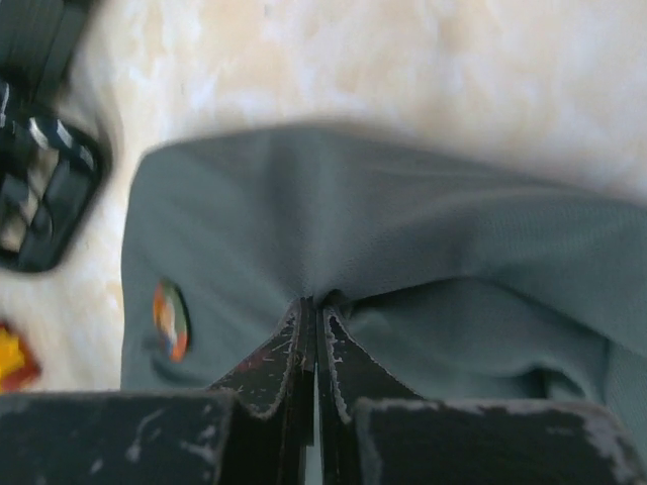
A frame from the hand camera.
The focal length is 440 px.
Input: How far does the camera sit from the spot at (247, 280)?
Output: 7.9 inches.
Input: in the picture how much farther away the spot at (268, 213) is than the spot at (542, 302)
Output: 1.2 inches.
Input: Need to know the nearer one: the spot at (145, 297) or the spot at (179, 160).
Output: The spot at (179, 160).
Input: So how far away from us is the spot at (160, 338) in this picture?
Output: 9.8 inches.
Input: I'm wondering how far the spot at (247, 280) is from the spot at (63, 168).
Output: 5.6 inches.
